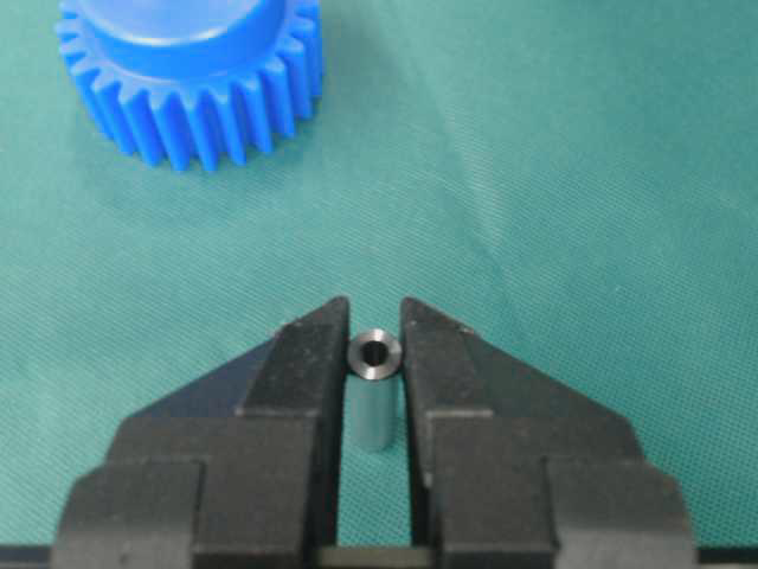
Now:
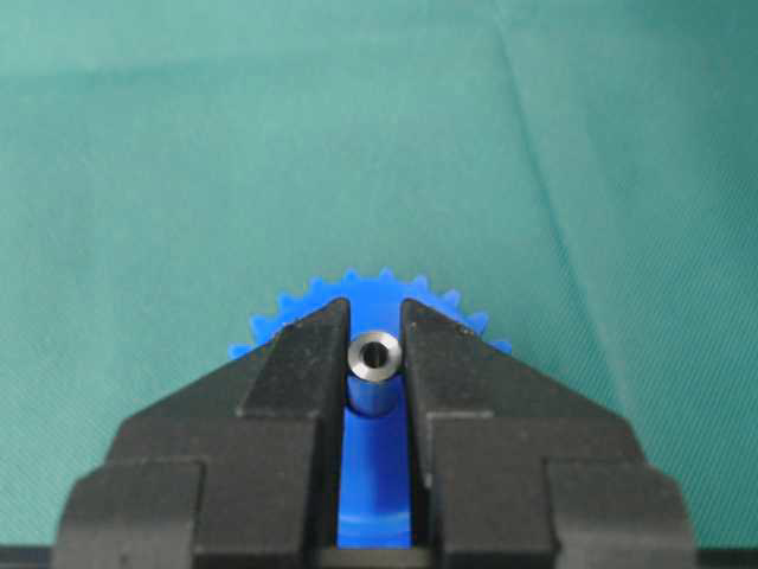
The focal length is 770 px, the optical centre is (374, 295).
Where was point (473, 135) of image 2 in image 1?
out of view
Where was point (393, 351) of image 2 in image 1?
moved
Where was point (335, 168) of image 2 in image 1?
out of view
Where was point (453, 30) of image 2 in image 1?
out of view
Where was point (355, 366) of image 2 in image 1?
moved
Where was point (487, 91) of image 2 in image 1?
out of view
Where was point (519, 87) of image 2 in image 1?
out of view
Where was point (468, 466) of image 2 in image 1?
on the gripper
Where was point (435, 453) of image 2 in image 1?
on the gripper
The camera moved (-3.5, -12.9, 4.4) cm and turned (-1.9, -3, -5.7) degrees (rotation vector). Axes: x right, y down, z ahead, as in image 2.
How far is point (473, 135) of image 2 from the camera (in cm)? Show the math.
Same point in image 1: out of view, so can't triangulate
Depth ≈ 26.6 cm
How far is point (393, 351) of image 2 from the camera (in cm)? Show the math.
Same point in image 1: it moved, so can't triangulate
Depth ≈ 14.7 cm
